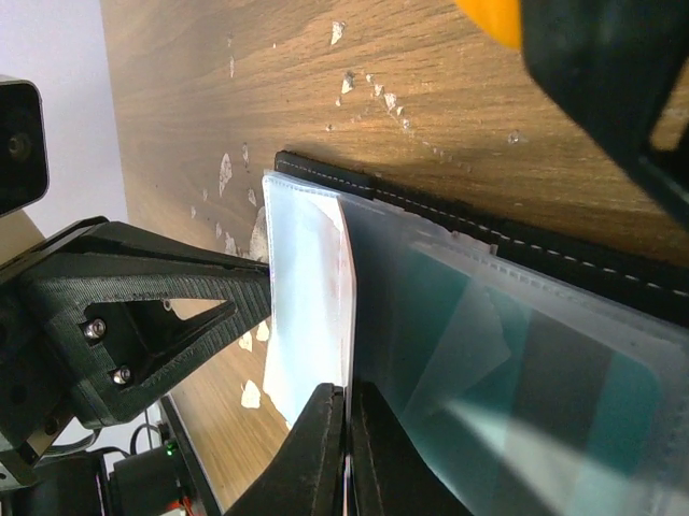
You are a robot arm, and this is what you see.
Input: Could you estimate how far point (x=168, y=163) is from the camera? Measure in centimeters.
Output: 31.5 cm
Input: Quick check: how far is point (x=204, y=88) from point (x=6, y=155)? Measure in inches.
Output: 4.1 in
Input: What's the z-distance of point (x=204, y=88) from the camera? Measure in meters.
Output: 0.220 m
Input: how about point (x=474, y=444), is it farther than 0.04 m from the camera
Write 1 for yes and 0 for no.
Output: 1
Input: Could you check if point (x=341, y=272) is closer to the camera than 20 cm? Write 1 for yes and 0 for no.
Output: 1
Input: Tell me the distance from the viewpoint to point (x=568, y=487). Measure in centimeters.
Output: 6.2 cm
